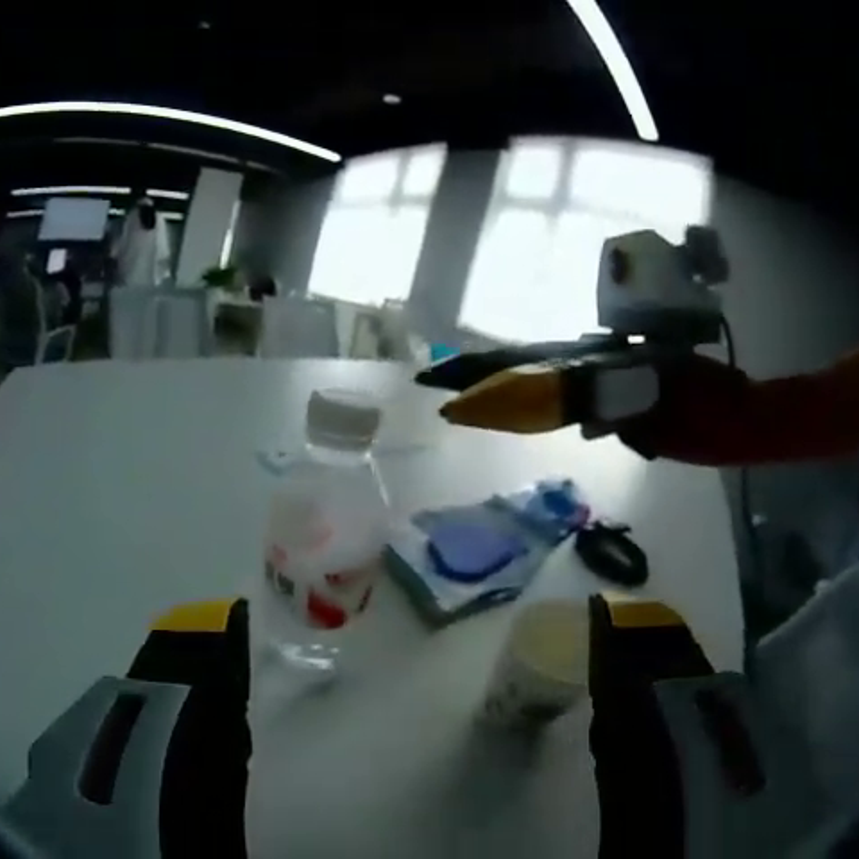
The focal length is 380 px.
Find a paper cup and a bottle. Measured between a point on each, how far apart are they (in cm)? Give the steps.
Paper cup: pixel (539, 680), depth ≈ 15.2 cm
Bottle: pixel (328, 519), depth ≈ 15.7 cm
Offset in the image plane ≈ 13.0 cm
Depth offset = 15.7 - 15.2 = 0.5 cm
Total distance = sqrt(offset in the image plane^2 + depth offset^2) = sqrt(13.0^2 + 0.5^2) = 13.0 cm
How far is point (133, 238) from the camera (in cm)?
163.9
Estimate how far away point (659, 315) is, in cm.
16.3
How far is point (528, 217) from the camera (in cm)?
243.0
